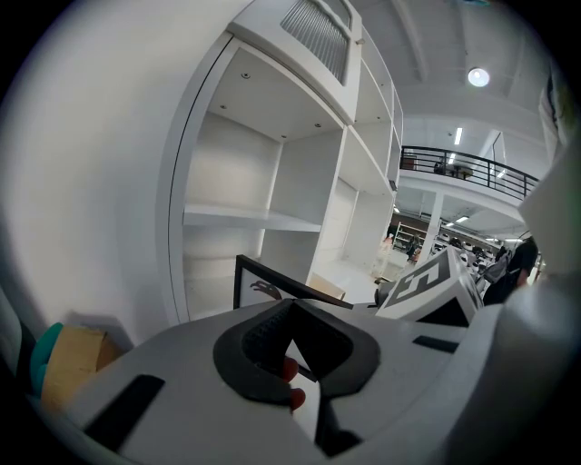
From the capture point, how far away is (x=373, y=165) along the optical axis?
0.429 meters

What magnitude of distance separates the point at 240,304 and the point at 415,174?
5.223m

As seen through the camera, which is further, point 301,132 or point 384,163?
point 384,163

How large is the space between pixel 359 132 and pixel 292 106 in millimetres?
597

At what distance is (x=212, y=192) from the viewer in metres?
0.339

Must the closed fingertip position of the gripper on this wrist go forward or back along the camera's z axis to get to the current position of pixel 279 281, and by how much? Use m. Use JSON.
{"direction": "forward", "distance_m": 0.071}

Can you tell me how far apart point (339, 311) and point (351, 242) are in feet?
3.108

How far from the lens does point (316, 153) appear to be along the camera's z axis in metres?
0.315

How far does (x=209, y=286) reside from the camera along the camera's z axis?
352mm

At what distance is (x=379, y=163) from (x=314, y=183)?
46.7 centimetres

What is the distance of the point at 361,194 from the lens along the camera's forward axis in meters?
0.896

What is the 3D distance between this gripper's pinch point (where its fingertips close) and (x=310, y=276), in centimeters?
23.0

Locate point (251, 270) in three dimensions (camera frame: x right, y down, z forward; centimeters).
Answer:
(-6.5, 6.2, 21.0)

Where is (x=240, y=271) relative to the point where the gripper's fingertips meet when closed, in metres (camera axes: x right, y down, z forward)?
(-0.100, 0.016, 0.118)

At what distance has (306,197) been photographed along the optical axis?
13.31 inches

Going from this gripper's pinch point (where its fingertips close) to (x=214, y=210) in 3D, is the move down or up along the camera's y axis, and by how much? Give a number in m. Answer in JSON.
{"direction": "up", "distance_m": 0.085}

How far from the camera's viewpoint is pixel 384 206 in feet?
2.564

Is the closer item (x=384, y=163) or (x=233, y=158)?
(x=233, y=158)

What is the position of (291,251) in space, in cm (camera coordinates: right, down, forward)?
(-0.1, 5.2, 36.7)

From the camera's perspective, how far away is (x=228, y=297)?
33.8cm

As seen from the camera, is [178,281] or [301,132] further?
[301,132]

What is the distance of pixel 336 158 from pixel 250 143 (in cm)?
26.0

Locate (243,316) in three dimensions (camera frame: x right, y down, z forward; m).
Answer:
(-0.028, 0.050, 0.070)

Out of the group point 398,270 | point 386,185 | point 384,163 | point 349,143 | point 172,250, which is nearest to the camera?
point 172,250

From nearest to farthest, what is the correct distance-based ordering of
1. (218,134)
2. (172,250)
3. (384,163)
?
(172,250) < (218,134) < (384,163)

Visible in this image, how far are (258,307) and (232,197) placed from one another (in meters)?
0.365

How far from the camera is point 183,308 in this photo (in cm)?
14.8
